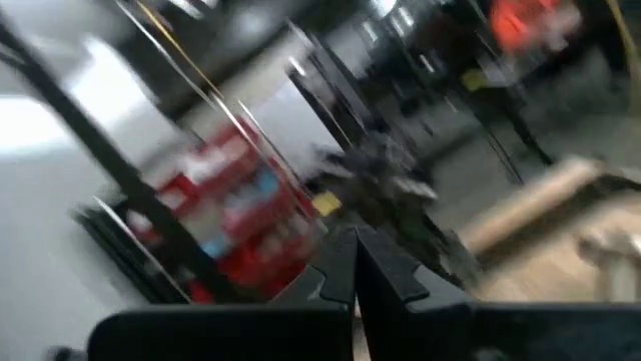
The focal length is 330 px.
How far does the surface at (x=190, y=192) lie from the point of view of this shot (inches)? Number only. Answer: 87.8
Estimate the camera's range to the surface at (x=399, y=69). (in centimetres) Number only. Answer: 279.2
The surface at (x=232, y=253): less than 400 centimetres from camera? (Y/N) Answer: Y
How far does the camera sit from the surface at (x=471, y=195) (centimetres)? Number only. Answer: 251.3
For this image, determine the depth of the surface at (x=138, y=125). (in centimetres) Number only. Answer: 258.4
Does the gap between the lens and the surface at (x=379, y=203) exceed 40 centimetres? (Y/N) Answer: Y
